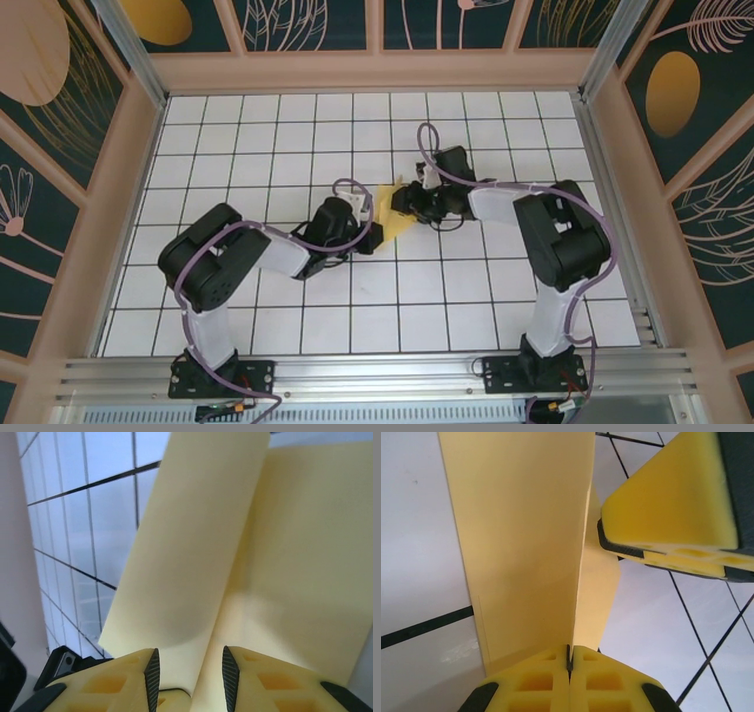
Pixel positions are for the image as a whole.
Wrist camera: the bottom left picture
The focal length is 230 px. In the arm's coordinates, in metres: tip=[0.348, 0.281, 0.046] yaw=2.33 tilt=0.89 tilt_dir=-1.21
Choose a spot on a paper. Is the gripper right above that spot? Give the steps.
Paper: pixel (192, 548)
Where the gripper would land: (243, 635)
Error right in the image ≈ -0.012 m
Error up in the image ≈ 0.044 m
Image right, in the arm's axes = (cos(yaw), sin(yaw)) = (cos(2.33), sin(2.33)) = (-0.688, 0.725)
Image up, in the arm's axes = (-sin(yaw), cos(yaw)) = (-0.725, -0.688)
Move = error right * image right + error up * image up = -0.012 * (-0.688, 0.725) + 0.044 * (-0.725, -0.688) = (-0.024, -0.039) m
Target = tip + move = (0.348, 0.281) + (-0.024, -0.039) = (0.324, 0.242) m
Length of the move = sqrt((-0.024)^2 + (-0.039)^2) = 0.046 m
Lined up (within 0.02 m)? 0.046 >= 0.02, so no
